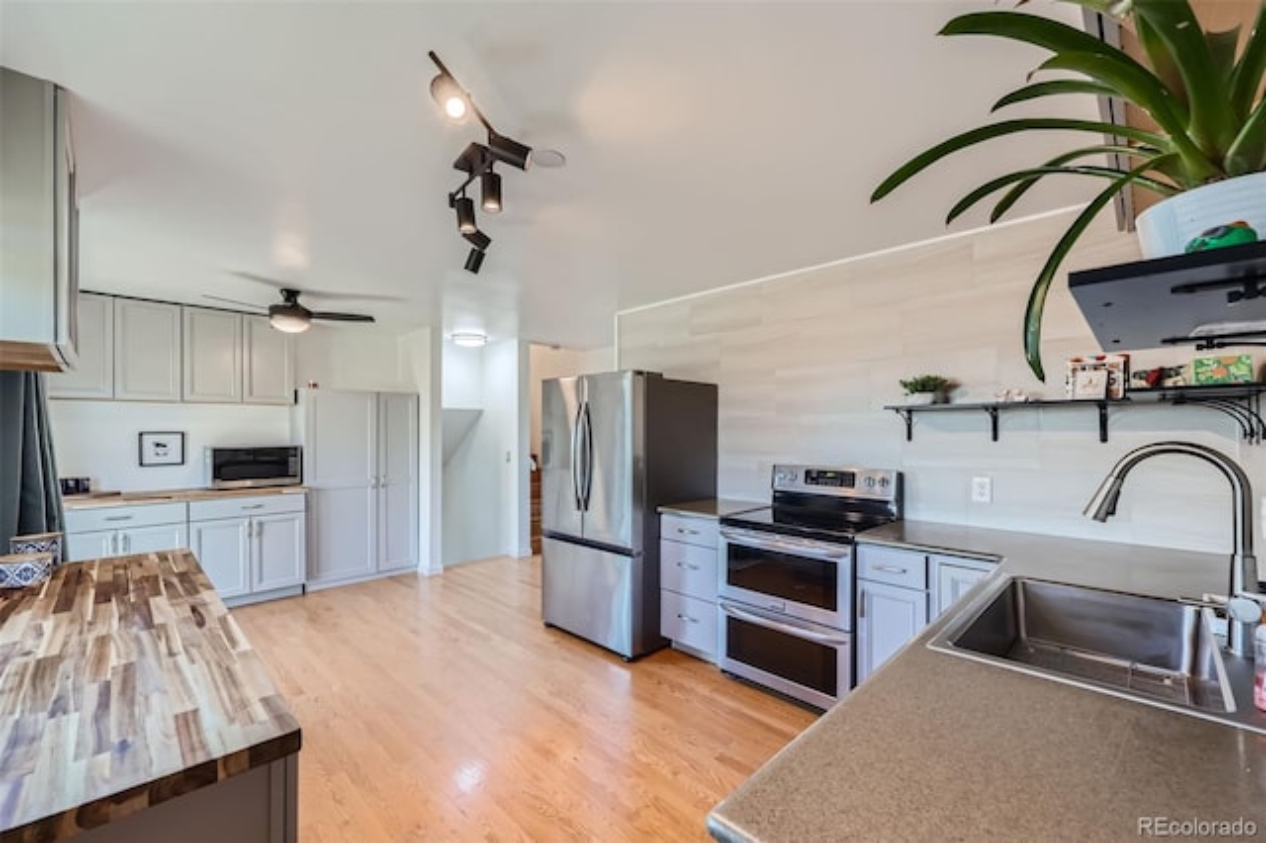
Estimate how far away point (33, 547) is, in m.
1.940
